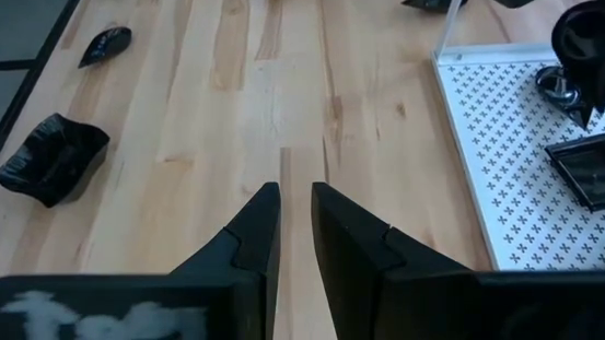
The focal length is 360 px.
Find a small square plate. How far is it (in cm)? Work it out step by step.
Location: (585, 159)
Opposite edges: (582, 139), (597, 210)
Size in pixels = √((597 − 582)² + (210 − 139)²) = 73 px
True size ≈ 6.4 cm
Distance from the camera = focal length × true size / size in pixels = 360 × 6.4 / 73 = 31.6 cm
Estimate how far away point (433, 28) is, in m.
0.435
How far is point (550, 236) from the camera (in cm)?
28.5
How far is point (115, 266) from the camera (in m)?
0.312
